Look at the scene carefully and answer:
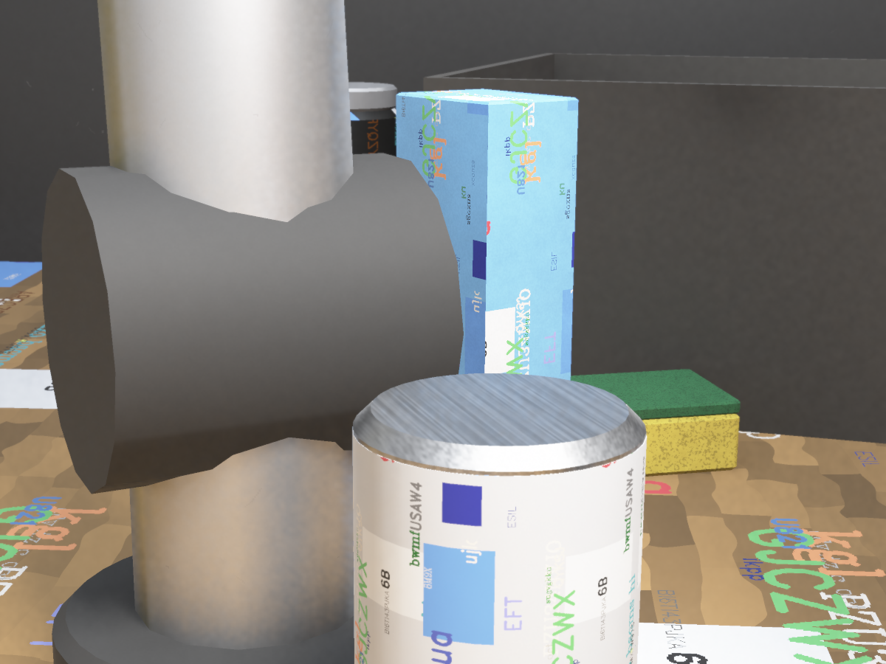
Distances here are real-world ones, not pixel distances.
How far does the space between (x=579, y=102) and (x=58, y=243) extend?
0.359m

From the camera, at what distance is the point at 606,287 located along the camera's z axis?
0.717m

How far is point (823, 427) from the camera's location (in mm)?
703

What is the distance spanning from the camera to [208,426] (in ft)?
1.213

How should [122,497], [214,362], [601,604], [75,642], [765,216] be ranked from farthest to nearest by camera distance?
[765,216]
[122,497]
[75,642]
[214,362]
[601,604]

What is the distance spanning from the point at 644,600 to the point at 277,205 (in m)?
0.223

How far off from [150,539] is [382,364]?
0.084m

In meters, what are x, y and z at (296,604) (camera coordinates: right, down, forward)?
(-0.041, 0.076, 0.399)

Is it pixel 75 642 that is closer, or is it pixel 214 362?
pixel 214 362

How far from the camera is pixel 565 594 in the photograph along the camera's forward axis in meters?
0.301

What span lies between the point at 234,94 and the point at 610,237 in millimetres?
367

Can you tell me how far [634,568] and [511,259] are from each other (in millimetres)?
176

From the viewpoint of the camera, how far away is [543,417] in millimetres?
316

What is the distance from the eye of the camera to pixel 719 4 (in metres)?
1.201

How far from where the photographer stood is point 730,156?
2.251ft

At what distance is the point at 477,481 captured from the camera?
0.293 meters

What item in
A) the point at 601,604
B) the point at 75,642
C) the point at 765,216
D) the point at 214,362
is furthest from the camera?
the point at 765,216

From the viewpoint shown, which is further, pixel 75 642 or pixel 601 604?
pixel 75 642

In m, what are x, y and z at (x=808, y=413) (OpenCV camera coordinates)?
(0.179, 0.040, 0.703)

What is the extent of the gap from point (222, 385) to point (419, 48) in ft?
2.944

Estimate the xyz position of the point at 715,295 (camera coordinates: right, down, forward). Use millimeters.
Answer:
(134, -18, 703)

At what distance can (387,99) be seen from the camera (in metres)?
0.947

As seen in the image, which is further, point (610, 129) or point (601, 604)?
point (610, 129)
